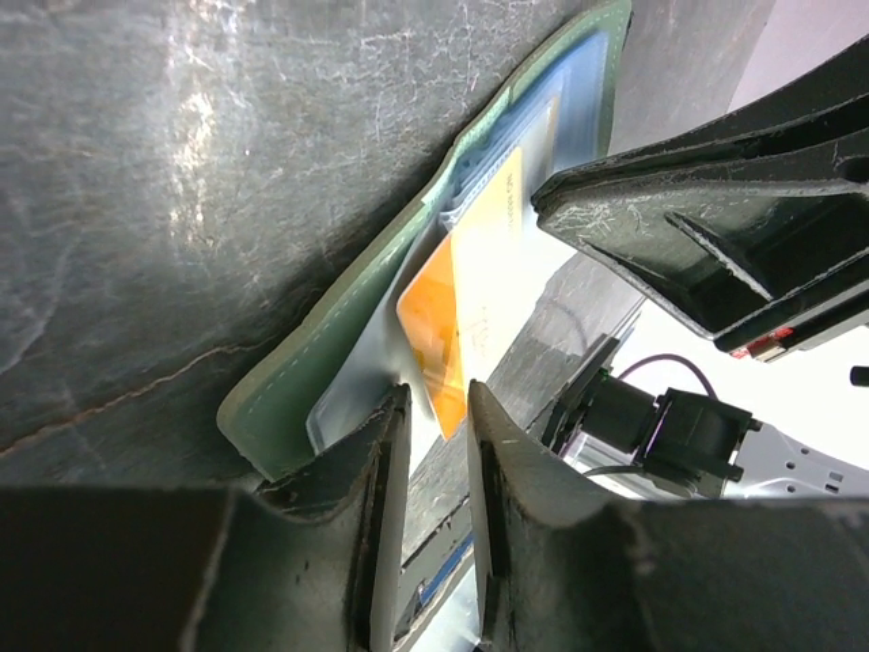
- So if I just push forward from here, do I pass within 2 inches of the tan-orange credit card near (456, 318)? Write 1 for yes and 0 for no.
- 1
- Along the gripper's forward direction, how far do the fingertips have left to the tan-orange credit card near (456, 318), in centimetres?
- About 1.3 centimetres.
